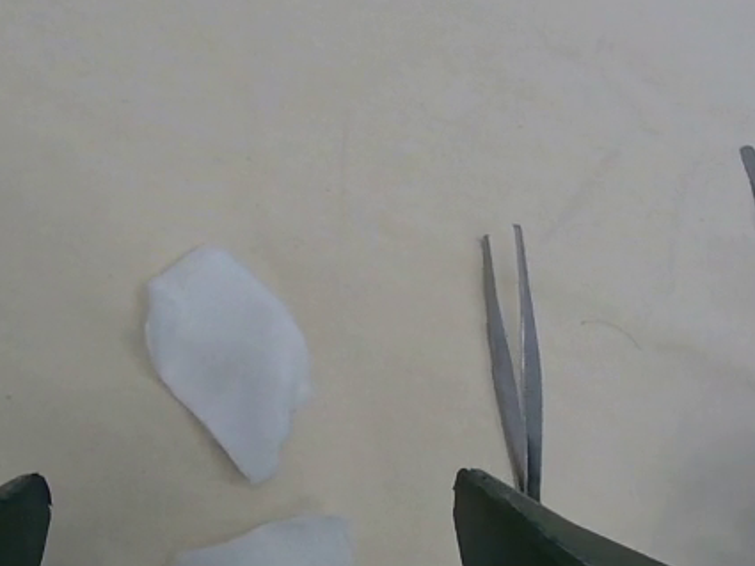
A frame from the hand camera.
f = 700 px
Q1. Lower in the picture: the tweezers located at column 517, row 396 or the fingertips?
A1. the fingertips

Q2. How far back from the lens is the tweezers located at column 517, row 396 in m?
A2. 0.270

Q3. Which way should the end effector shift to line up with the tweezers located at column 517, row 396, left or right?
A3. right

